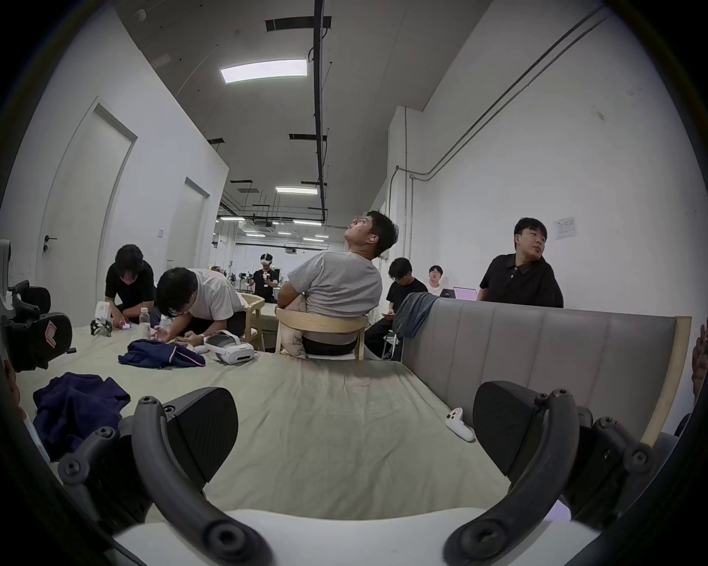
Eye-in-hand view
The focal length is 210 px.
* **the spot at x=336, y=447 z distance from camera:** 1.3 ft
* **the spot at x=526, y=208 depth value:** 4.9 ft
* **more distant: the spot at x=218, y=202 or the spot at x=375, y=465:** the spot at x=218, y=202
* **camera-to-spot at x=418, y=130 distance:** 13.0 ft
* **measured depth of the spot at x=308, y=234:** 23.6 ft
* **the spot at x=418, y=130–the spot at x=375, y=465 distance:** 18.3 ft
